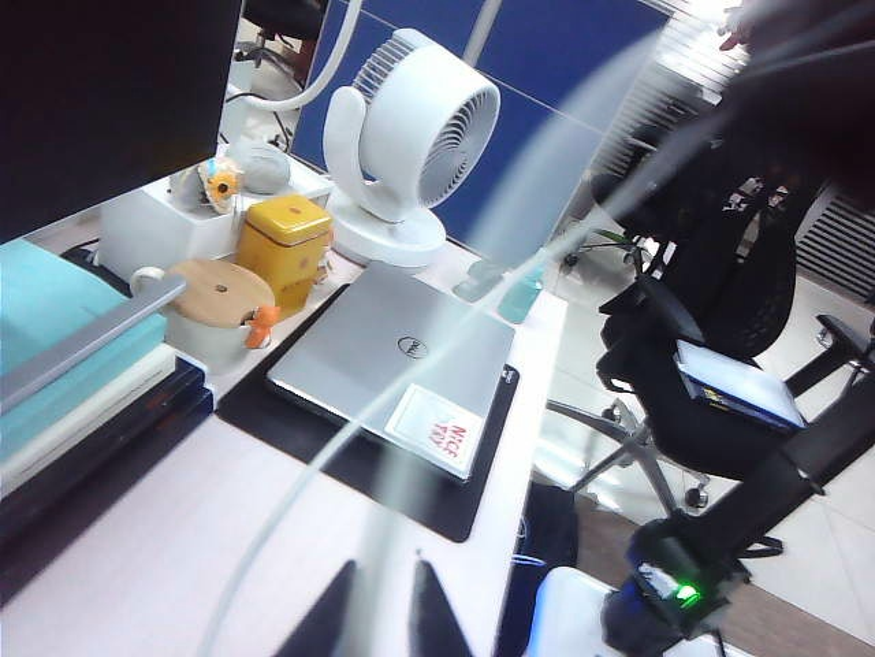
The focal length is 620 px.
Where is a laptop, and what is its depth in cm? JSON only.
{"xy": [399, 348], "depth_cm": 74.2}
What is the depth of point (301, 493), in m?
0.554
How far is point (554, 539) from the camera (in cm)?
112.3
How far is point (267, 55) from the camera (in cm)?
344.0
